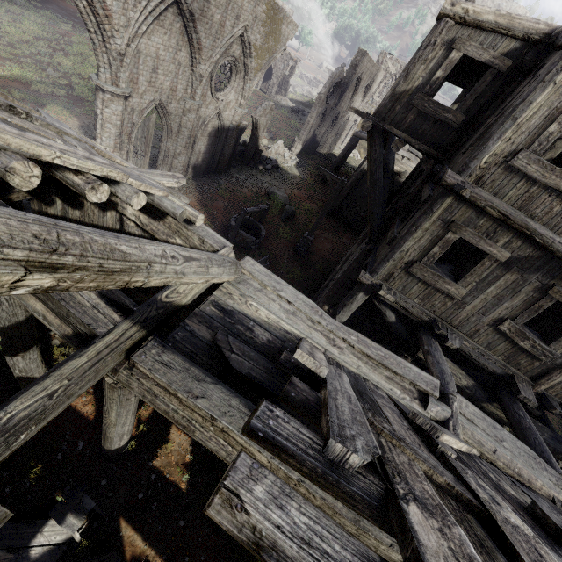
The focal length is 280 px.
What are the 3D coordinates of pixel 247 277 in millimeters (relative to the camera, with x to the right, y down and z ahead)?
(-626, -57, 5199)

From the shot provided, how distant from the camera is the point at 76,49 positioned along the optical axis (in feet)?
79.1

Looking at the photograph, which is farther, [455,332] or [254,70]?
[254,70]

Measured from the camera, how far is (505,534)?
1685 mm

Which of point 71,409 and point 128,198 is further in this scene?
point 71,409

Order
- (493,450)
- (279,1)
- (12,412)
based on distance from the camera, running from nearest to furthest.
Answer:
(12,412)
(493,450)
(279,1)

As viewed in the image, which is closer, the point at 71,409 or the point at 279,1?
the point at 71,409

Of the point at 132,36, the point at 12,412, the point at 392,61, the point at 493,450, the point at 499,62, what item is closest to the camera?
the point at 12,412

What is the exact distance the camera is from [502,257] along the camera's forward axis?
5930mm

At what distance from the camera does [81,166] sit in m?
2.68

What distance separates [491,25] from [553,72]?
2642 millimetres

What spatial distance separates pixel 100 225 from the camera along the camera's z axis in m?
6.61

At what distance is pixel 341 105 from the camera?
29.3m

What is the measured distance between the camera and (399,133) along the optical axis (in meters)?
7.50

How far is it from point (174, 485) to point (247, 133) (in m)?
30.1

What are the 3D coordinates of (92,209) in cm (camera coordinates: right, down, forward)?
(-430, -164, 642)

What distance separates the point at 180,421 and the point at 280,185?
20.2 meters

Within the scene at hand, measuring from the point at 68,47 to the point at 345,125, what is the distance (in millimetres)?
27284

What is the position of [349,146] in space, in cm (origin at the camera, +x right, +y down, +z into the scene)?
(576, -1127, 2348)

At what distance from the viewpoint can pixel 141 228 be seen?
19.9 ft

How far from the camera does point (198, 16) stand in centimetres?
1119

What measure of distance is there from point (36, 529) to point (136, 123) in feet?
43.9

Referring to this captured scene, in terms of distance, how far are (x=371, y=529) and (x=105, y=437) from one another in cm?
539
